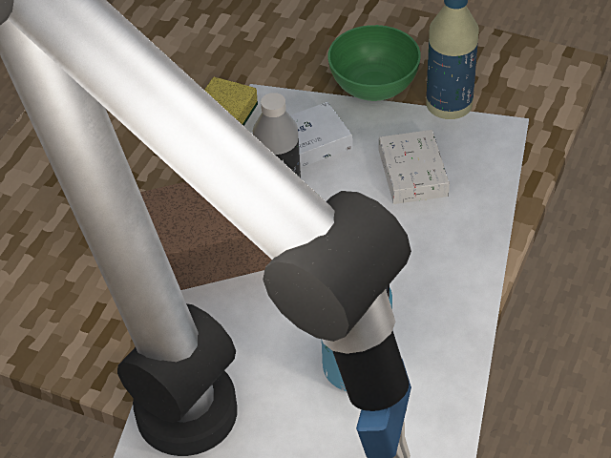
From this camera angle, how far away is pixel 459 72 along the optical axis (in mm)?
1694

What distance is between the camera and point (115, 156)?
118.7 centimetres

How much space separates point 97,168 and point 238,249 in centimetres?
40.0

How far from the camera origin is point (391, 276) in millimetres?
1087

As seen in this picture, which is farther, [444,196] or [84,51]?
[444,196]

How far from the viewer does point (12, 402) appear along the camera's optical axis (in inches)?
98.03

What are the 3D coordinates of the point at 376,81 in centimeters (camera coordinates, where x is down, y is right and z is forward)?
(-20.7, 10.0, 180.8)

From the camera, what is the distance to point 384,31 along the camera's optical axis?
1810 millimetres

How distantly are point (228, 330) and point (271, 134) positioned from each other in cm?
24.6

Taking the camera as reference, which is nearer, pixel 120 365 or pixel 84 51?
pixel 84 51

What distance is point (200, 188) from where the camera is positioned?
1.069 m

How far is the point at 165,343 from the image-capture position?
1321mm

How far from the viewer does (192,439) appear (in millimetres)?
1401

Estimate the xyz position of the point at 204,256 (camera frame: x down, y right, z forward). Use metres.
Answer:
(0.033, -0.121, 1.544)

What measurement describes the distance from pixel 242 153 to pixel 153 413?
44.1cm

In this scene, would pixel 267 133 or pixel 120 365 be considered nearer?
pixel 120 365

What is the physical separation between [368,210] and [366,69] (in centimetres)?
77.9
